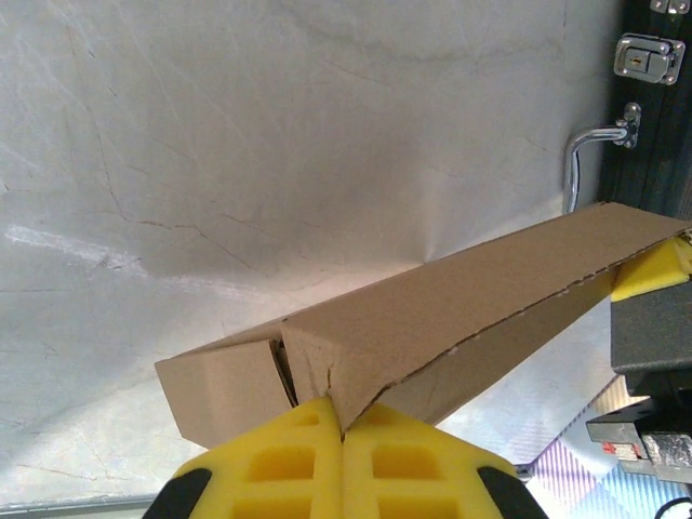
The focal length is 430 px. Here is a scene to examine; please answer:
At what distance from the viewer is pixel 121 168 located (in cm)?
19.8

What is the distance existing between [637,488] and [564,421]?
0.503 ft

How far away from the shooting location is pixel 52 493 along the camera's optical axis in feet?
0.954

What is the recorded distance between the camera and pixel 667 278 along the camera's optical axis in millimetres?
180

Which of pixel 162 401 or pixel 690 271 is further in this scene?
pixel 162 401

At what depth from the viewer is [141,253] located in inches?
8.86

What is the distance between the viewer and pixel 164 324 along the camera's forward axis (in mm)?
256

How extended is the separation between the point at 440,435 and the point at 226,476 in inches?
1.40

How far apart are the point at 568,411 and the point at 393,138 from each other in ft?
2.091

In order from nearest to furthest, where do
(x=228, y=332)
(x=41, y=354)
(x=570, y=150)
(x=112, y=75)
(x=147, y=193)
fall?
1. (x=112, y=75)
2. (x=147, y=193)
3. (x=41, y=354)
4. (x=228, y=332)
5. (x=570, y=150)

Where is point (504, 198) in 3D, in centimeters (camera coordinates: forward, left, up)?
(32.9, -12.8, 4.9)

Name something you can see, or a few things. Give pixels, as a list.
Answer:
- paper box [454, 314]

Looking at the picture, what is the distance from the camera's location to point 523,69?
27.0 cm

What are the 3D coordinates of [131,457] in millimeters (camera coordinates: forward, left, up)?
(305, 151, -143)

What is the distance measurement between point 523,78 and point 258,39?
6.97 inches

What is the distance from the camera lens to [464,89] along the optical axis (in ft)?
0.847

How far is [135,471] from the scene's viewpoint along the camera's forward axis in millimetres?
315

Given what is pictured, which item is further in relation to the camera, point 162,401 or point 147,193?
point 162,401
